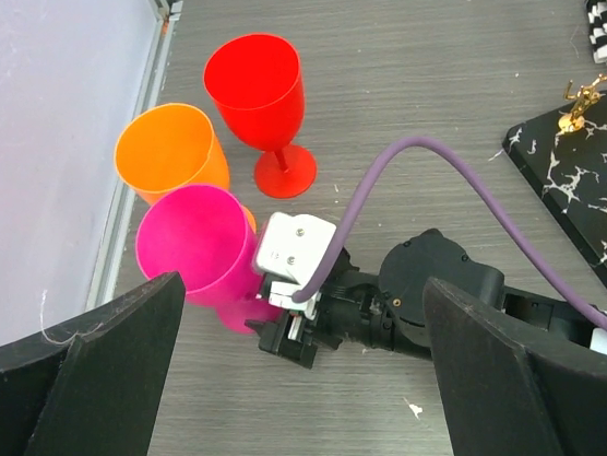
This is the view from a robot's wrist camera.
Input: What's the camera depth reading for the point at (6, 115)? Measure in cm. Leave out the unit.
Output: 41.3
Input: Tell me how far into the scene the point at (111, 131) sits, measured from the camera. Measure in cm. Leave out the unit.
Output: 58.6
Input: Could you check which is nearer to the camera, the point at (78, 149) or the point at (135, 342)?
Output: point at (135, 342)
Input: Which is farther from the spot the photo was taken from, the point at (494, 410) or the point at (571, 82)?
Output: point at (571, 82)
